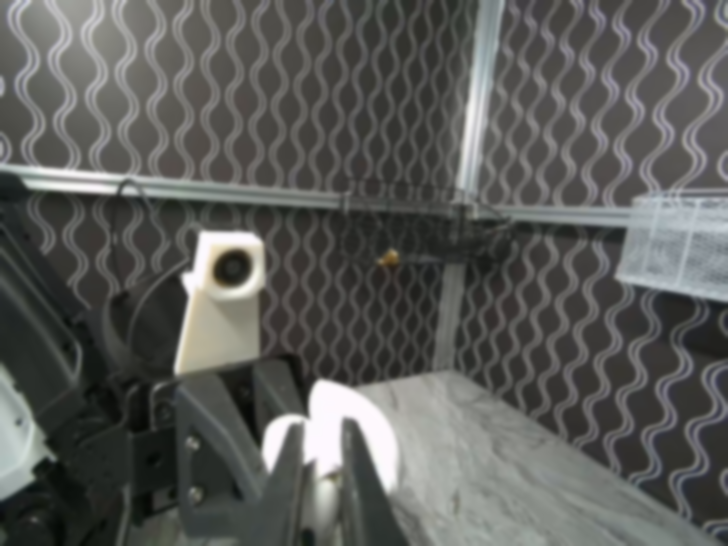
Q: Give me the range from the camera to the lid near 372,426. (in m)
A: 0.106 metres.
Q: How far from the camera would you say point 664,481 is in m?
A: 0.556 metres.
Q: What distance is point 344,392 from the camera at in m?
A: 0.118 metres.
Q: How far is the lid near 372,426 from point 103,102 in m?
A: 0.593 metres.
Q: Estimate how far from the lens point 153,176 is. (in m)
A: 0.471 metres.
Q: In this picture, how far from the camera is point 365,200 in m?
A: 0.676 metres.
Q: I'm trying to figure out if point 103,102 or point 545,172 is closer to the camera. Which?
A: Point 103,102.
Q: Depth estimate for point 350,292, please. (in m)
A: 0.727 metres.
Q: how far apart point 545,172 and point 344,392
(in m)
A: 0.736 metres.
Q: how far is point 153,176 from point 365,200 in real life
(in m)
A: 0.411 metres.
